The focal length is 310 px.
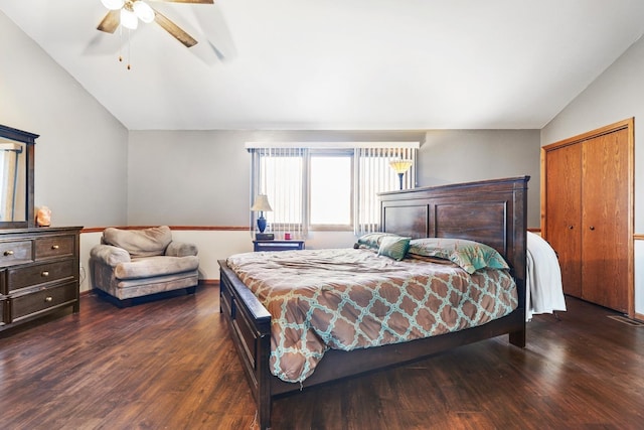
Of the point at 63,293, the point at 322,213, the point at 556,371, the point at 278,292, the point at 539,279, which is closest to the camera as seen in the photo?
the point at 278,292

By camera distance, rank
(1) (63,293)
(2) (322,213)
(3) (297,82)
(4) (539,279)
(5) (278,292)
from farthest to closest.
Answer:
(2) (322,213) > (3) (297,82) > (1) (63,293) > (4) (539,279) > (5) (278,292)

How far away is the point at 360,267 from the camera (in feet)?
7.66

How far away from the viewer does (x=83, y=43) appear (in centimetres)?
328

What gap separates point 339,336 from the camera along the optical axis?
1.58 meters

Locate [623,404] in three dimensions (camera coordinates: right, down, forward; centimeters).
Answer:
(164, 103, 167)

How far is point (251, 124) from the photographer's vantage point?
4531 mm

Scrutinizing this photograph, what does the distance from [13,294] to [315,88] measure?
359 centimetres

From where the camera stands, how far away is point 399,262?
2.55 meters

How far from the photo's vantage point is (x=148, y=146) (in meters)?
4.66

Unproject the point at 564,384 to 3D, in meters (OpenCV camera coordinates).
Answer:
(1.47, 1.03, 1.86)

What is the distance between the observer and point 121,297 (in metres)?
3.33

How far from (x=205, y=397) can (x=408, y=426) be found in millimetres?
1097

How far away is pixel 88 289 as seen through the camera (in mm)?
3918

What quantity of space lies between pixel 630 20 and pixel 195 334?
16.4 feet

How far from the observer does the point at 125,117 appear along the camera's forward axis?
440 cm

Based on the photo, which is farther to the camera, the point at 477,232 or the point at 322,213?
the point at 322,213

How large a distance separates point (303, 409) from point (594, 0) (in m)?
4.09

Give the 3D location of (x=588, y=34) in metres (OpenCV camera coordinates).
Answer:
(2.68, -1.81, 3.08)

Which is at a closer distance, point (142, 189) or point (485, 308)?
point (485, 308)

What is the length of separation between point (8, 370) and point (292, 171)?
346 cm

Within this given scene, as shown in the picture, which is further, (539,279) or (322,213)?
(322,213)

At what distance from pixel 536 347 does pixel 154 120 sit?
205 inches
